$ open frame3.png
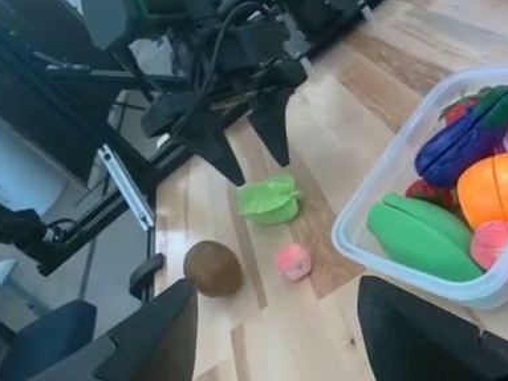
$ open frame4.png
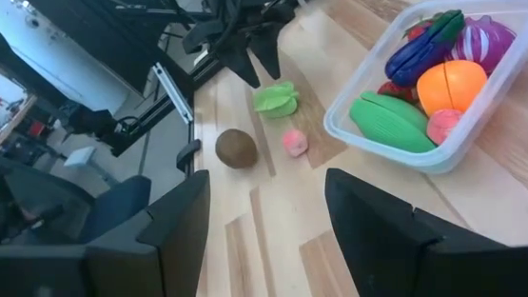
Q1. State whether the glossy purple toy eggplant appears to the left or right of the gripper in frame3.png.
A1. right

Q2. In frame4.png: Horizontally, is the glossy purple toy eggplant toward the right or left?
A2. right

